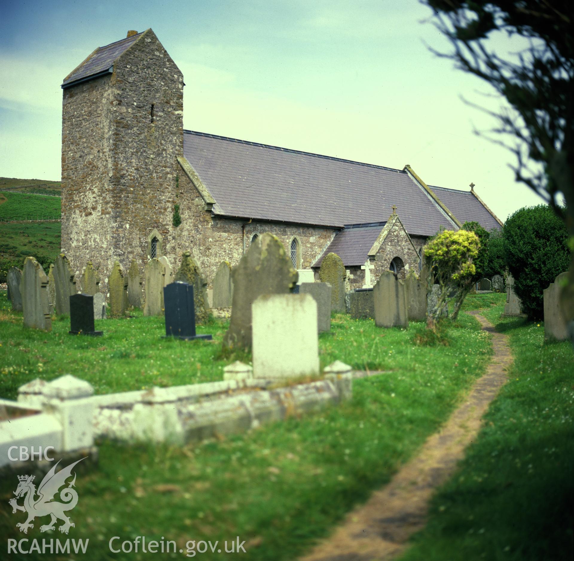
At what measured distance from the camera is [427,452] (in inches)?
261

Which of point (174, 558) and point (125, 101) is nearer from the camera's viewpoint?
point (174, 558)

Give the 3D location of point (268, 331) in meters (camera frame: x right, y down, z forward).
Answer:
(-0.27, 0.71, 8.12)

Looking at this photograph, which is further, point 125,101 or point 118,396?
point 125,101

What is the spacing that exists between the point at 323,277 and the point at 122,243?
30.4 ft

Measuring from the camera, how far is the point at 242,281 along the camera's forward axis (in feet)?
34.0

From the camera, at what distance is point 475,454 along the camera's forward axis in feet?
21.1

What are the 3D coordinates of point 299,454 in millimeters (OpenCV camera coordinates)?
(120, 1723, 5746)

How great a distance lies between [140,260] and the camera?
26.2 meters

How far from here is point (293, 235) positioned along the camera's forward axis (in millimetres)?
30125

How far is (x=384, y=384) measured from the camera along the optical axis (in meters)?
8.74

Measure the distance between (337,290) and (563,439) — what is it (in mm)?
16023

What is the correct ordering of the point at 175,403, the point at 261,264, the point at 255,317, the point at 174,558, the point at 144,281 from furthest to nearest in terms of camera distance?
the point at 144,281 → the point at 261,264 → the point at 255,317 → the point at 175,403 → the point at 174,558

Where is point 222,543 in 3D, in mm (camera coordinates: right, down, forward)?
(-484, 1965, 4332)

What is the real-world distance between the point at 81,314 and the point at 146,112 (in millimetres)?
14828

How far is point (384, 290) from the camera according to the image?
671 inches

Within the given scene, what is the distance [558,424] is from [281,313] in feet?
12.4

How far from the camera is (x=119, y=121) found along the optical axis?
2539 cm

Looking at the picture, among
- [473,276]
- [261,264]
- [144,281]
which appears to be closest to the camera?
[261,264]

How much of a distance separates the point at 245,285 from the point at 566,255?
12.4 m

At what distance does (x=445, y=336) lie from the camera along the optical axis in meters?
14.4

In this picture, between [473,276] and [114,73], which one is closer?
[473,276]

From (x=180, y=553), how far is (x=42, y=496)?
153 cm
